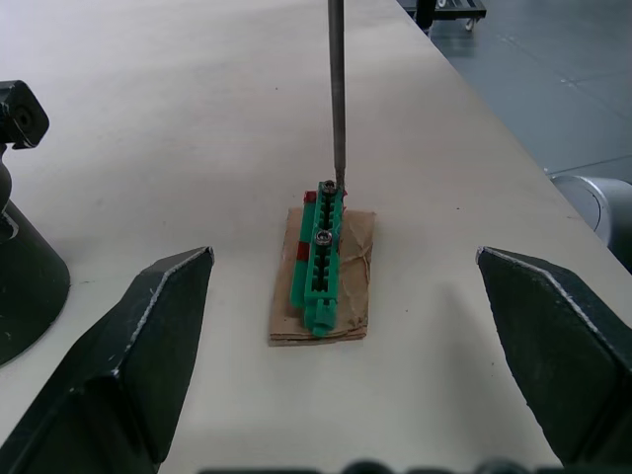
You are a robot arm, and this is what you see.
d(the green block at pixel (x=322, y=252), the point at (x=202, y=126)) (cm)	10.5
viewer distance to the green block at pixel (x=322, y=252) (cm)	11.2
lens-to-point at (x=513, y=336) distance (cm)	8.4
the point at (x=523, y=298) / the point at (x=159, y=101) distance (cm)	19.2
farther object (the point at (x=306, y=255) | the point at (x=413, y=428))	point at (x=306, y=255)
